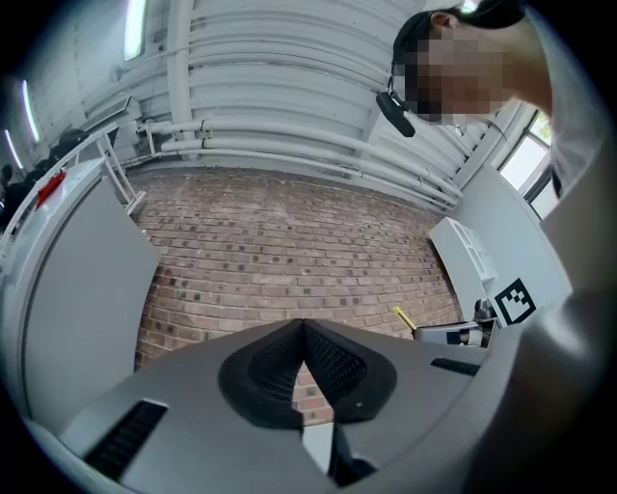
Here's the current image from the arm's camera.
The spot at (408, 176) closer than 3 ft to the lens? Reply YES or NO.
NO
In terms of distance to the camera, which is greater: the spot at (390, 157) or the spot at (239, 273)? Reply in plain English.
The spot at (390, 157) sits farther back.
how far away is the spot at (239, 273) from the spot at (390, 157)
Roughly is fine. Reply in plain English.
About 5 ft, straight-line.
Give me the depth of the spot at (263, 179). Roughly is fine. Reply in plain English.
About 4 ft from the camera.
